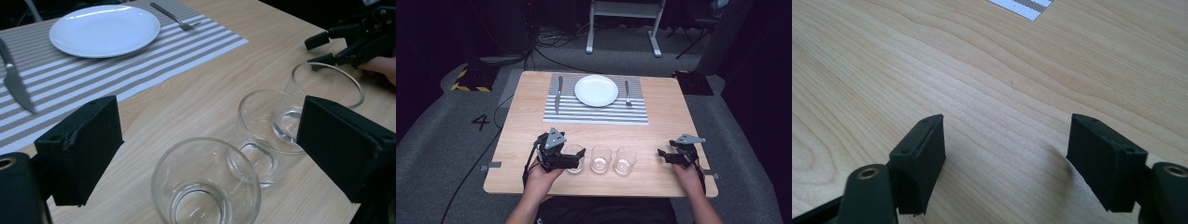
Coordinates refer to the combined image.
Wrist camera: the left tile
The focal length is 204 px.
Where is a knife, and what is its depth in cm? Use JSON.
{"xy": [13, 78], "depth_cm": 30.5}
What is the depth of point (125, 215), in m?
0.197
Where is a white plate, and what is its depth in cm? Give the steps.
Pixel: (106, 31)
Edge pixels: (49, 31), (160, 31)
Apparent span = 160 - 49 = 111 px
Real span ≈ 20.1 cm
Depth = focal length * real span / apparent span = 204 * 20.1 / 111 = 36.9 cm
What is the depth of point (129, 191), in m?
0.212
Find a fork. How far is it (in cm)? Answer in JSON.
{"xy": [175, 17], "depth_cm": 46.9}
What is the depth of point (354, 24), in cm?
34.7
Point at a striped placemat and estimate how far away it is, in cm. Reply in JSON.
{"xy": [141, 66], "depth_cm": 34.9}
